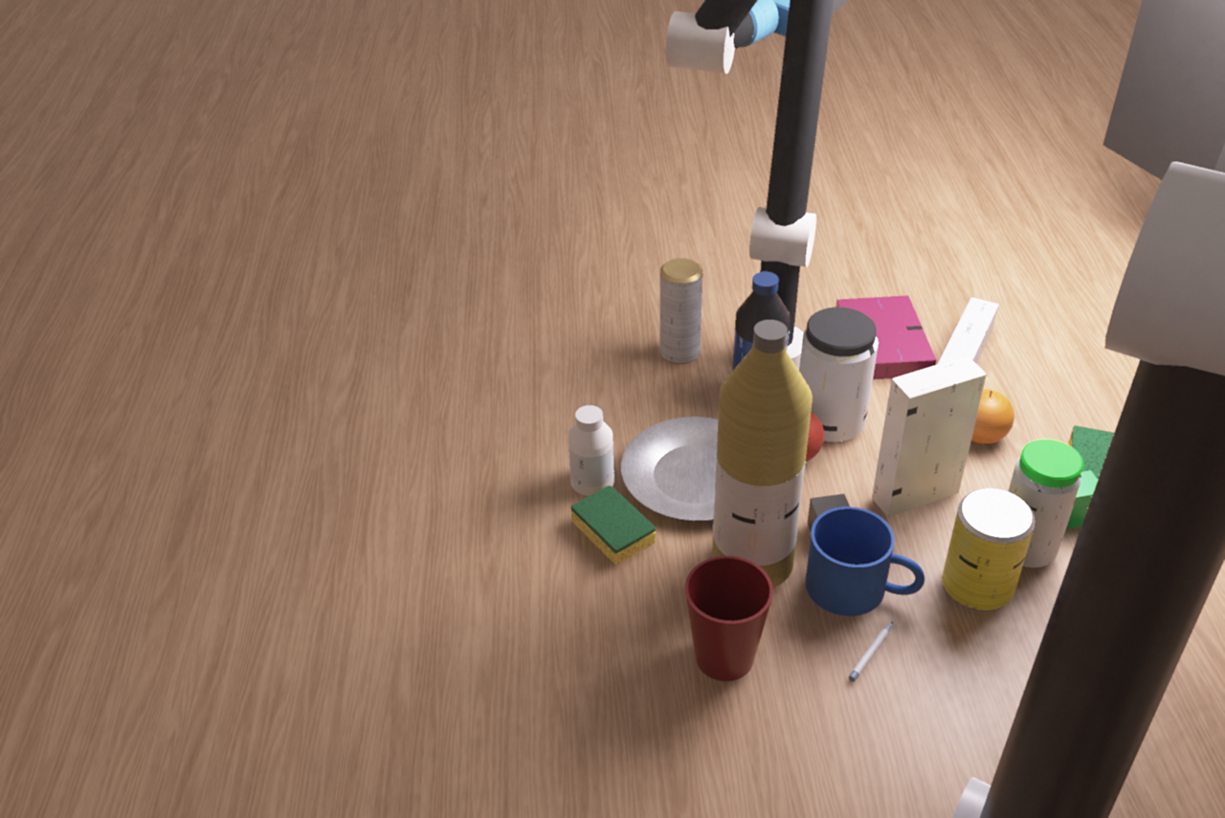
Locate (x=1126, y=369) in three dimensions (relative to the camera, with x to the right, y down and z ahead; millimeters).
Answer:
(654, -51, 1513)

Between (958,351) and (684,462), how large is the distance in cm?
37.9

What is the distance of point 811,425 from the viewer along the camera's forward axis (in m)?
1.362

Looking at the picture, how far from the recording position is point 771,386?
1092mm

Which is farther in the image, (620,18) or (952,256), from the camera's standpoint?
(620,18)

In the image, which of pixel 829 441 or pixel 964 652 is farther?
pixel 829 441

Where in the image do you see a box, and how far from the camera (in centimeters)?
(926, 435), 126.3 centimeters

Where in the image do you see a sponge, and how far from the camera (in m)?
[612,524], 1.296 m

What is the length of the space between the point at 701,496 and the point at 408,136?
0.985m

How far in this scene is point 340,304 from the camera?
5.453 ft

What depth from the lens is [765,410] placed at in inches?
43.21

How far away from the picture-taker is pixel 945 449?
4.237 ft

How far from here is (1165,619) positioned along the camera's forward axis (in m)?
0.673

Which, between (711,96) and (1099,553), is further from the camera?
(711,96)

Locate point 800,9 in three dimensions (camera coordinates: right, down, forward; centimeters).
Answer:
(20.4, -43.3, 129.0)

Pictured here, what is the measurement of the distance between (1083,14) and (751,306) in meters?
1.380

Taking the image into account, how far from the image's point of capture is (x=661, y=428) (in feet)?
4.685

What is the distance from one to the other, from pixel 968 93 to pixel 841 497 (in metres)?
1.097

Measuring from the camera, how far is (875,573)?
118.7 cm
